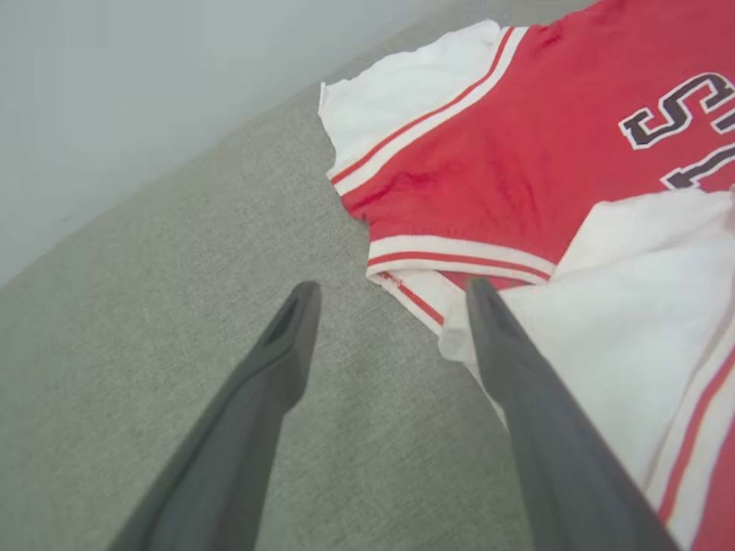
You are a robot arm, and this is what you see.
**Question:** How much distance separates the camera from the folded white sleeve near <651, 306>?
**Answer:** About 128 mm.

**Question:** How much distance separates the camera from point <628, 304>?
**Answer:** About 131 mm.

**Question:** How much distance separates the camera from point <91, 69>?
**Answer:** About 373 mm.

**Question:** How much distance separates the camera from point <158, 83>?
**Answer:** About 404 mm.

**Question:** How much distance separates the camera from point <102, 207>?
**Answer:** About 476 mm.

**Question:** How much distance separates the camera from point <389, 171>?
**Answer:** About 203 mm.

